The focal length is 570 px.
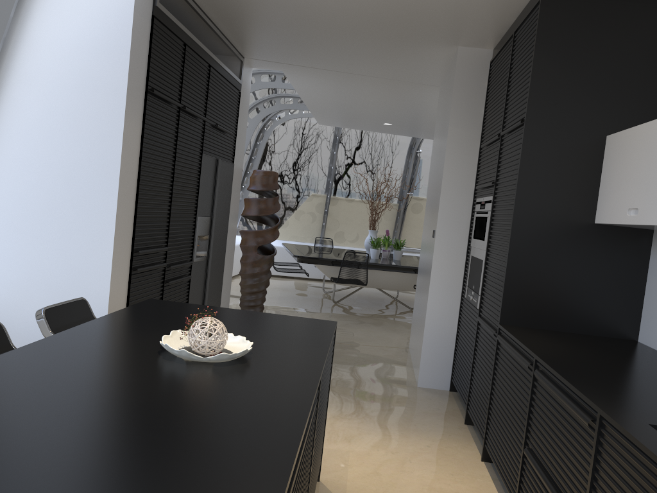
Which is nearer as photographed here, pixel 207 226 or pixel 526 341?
pixel 526 341

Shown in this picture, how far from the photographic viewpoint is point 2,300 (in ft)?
11.8

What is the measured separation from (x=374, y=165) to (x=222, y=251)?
620 cm

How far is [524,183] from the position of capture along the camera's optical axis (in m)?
3.38

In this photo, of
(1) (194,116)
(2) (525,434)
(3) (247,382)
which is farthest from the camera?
(1) (194,116)

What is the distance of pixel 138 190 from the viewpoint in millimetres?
3735

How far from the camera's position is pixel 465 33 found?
14.5 feet

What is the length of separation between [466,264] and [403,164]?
275 inches

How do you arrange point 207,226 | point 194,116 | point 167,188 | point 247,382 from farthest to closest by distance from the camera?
point 207,226, point 194,116, point 167,188, point 247,382

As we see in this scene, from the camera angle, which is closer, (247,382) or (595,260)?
(247,382)

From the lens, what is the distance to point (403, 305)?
9.15 metres

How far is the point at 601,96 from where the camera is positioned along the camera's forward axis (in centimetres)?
332

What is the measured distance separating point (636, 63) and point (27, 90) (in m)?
3.64

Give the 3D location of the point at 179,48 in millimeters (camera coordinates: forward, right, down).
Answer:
(4154, -1089, -1445)

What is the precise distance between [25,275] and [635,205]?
354cm

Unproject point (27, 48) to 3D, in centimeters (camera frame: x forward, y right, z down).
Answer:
(349, -184, -121)

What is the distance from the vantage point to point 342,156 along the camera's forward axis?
1136 cm

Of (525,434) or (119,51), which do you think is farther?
(119,51)

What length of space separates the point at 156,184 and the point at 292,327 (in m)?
1.89

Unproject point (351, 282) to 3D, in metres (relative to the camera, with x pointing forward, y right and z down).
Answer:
(7.91, 0.33, 0.50)

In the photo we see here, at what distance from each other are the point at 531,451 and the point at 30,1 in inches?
149

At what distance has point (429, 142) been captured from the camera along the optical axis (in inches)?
447

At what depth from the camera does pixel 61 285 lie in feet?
11.6
